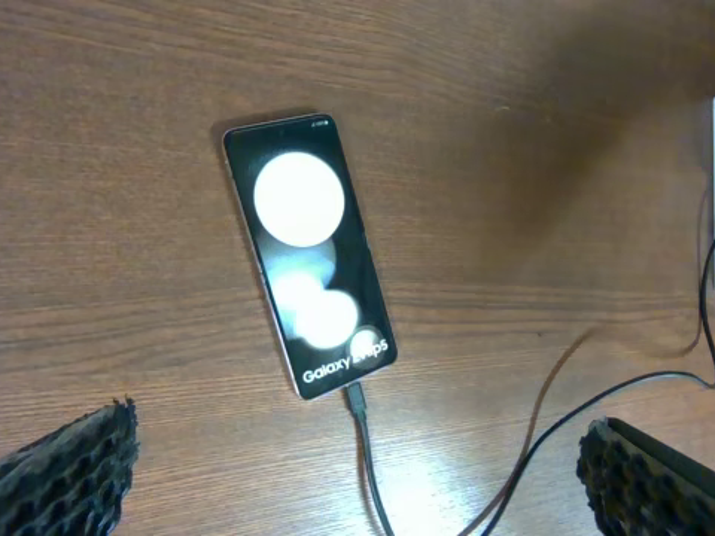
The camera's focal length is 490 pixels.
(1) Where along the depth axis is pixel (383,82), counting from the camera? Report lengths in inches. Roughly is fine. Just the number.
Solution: 13
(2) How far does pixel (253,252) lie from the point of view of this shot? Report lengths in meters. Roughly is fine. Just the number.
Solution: 0.28
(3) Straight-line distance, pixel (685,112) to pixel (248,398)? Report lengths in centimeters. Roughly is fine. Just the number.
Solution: 49
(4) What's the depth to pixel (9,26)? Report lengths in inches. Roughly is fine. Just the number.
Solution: 9
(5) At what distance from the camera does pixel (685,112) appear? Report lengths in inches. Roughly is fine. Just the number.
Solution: 19
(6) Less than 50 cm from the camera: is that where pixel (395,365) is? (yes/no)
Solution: yes
